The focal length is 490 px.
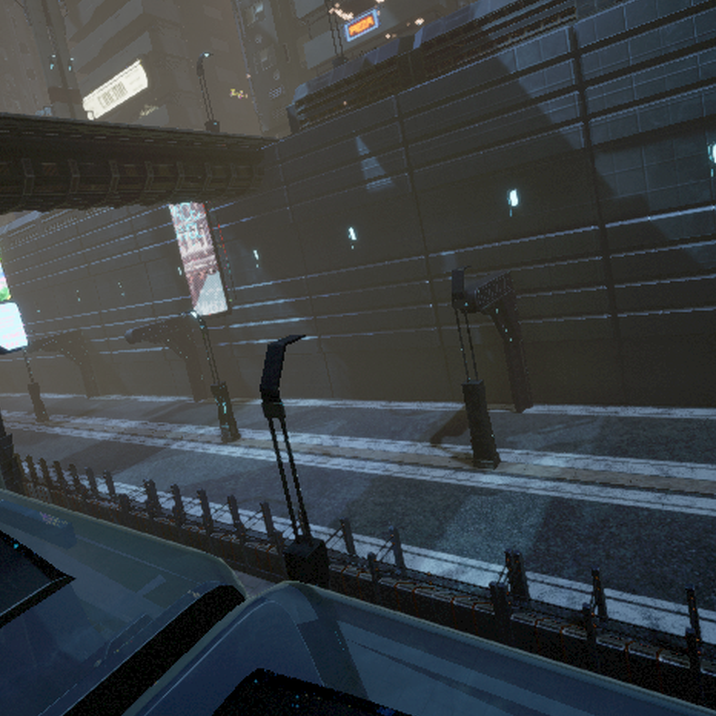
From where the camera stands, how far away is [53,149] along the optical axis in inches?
541

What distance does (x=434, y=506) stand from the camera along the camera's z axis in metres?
13.1

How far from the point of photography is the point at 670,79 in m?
13.0

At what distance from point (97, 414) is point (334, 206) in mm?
20220

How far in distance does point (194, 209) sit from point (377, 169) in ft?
36.1

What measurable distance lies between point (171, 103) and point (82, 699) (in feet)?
155

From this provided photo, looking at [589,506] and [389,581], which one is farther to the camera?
[589,506]

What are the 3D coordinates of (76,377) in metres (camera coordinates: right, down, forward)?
(-21.34, 1.30, 36.71)

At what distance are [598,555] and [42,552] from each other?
1447cm

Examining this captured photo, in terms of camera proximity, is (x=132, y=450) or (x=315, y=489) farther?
(x=132, y=450)

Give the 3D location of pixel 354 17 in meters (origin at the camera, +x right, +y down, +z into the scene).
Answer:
(-0.25, -19.74, 26.48)

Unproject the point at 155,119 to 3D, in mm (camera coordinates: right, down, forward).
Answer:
(-17686, -20912, 40258)

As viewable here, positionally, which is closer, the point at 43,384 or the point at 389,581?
the point at 389,581

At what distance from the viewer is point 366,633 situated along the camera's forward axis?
952 cm

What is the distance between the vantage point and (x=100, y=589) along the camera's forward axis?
1240cm

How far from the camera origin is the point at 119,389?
33789 mm

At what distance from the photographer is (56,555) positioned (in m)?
14.4

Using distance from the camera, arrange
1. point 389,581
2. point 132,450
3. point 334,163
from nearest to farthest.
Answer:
1. point 389,581
2. point 334,163
3. point 132,450

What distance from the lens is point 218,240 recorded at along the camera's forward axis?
24.1 meters

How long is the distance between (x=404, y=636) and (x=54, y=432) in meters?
25.5

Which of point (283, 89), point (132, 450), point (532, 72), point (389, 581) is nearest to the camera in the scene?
point (389, 581)

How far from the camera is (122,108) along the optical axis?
4194cm

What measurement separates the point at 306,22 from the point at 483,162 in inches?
791
